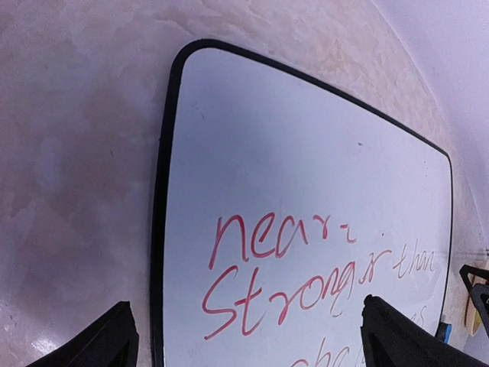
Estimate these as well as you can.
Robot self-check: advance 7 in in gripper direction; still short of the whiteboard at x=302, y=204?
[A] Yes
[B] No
[B] No
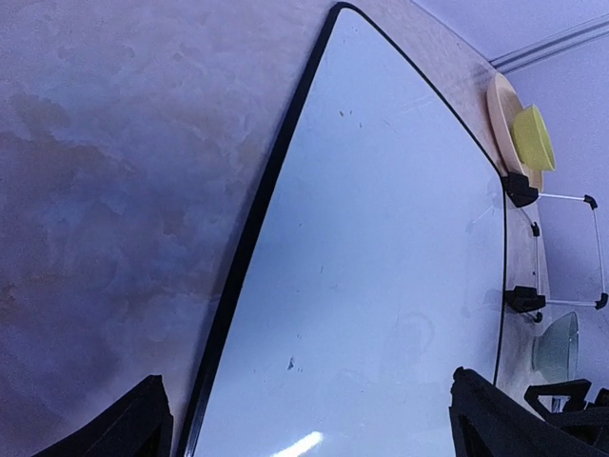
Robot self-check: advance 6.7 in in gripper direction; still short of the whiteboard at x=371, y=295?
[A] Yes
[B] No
[B] No
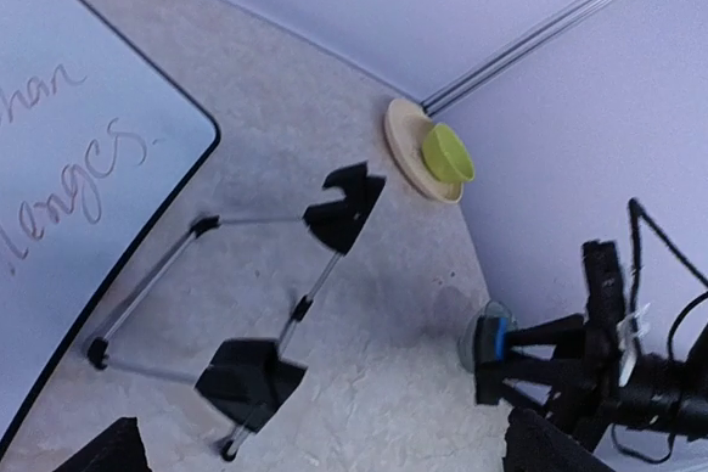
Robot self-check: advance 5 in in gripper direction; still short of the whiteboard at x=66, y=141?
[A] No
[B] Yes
[B] Yes
